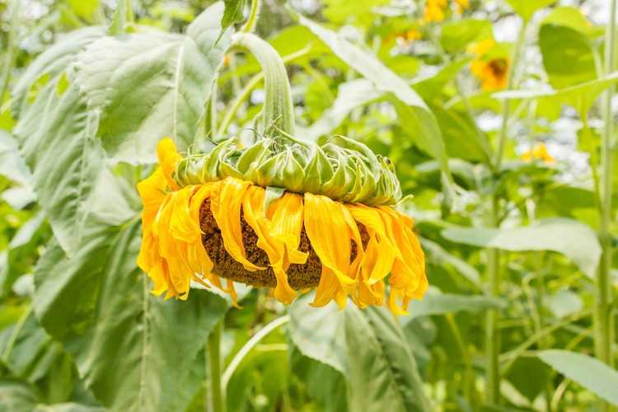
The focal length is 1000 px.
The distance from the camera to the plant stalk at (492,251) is 143 cm.
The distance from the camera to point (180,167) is 74 cm.
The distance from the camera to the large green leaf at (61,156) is 84 cm.
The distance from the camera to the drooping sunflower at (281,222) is 68 cm.
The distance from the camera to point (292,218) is 69 cm.
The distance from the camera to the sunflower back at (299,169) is 71 cm.
